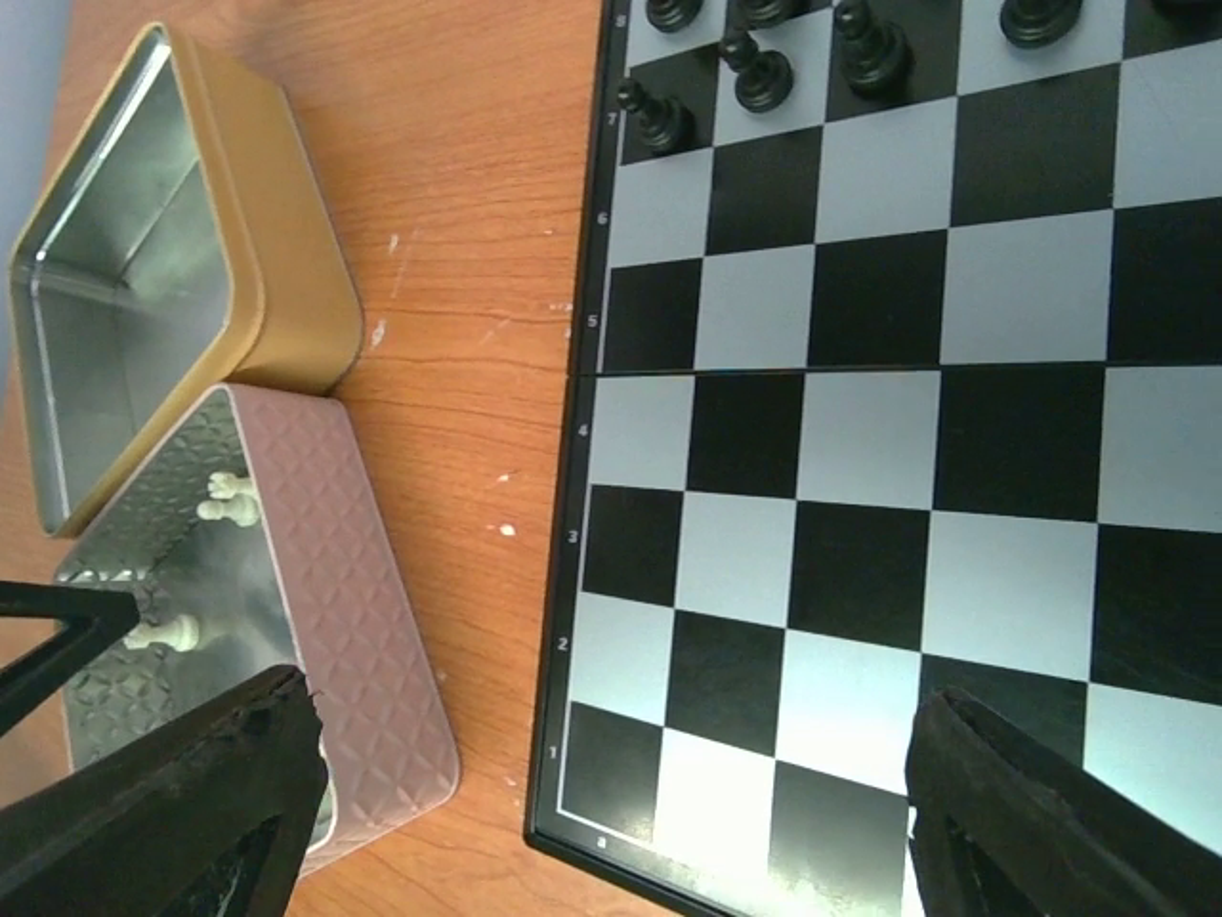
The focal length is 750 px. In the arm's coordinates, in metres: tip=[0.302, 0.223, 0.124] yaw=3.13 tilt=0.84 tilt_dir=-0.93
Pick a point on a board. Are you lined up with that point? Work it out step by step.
Board: at (892, 415)
Where the gripper would land, going straight down: (854, 644)
Error right in the picture ≈ 0.012 m
Error up in the picture ≈ 0.053 m
Picture right, in the arm's axes = (cos(yaw), sin(yaw)) = (cos(3.13), sin(3.13)) = (-1.000, 0.012)
Picture up, in the arm's axes = (-sin(yaw), cos(yaw)) = (-0.012, -1.000)
Move = error right · picture right + error up · picture up = 0.012 · (-1.000, 0.012) + 0.053 · (-0.012, -1.000) = (-0.013, -0.053) m
Goal = tip + move = (0.302, 0.223) + (-0.013, -0.053) = (0.289, 0.170) m
Distance to move = √((-0.013)² + (-0.053)²) = 0.055 m
Lined up (within 0.02 m)? 0.055 ≥ 0.02, so no
